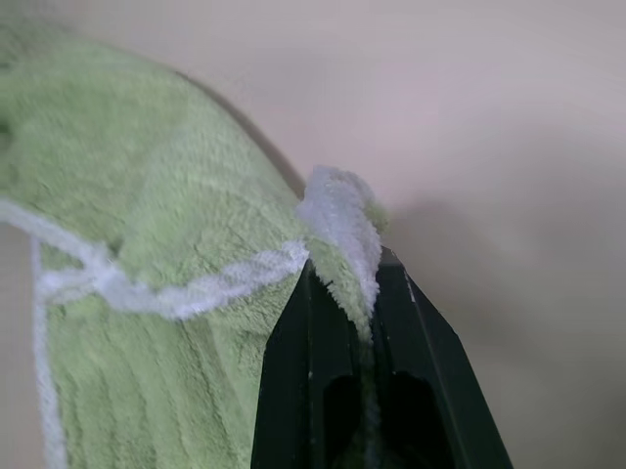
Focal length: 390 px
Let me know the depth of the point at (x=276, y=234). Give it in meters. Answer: Roughly 0.106 m.
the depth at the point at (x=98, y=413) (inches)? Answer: Approximately 4.7 in.
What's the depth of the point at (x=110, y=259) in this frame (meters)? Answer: Close to 0.136 m.
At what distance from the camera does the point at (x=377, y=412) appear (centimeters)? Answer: About 6.3 cm.
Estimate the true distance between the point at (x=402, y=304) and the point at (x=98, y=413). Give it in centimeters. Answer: Just about 10.9 cm.
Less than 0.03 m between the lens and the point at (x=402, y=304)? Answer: no
